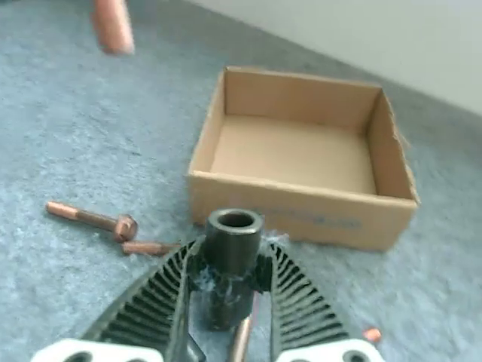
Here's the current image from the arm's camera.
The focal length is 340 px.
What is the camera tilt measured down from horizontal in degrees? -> 47
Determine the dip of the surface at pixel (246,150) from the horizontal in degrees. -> 3
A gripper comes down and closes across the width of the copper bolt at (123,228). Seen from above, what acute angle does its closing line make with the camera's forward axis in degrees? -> 25
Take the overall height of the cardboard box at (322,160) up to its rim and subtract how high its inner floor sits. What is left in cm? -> 5.3
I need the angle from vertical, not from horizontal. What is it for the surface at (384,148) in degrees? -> 3
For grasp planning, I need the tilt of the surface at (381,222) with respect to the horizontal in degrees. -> 90
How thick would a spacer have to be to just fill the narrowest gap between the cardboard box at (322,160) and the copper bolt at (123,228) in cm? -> 4.0
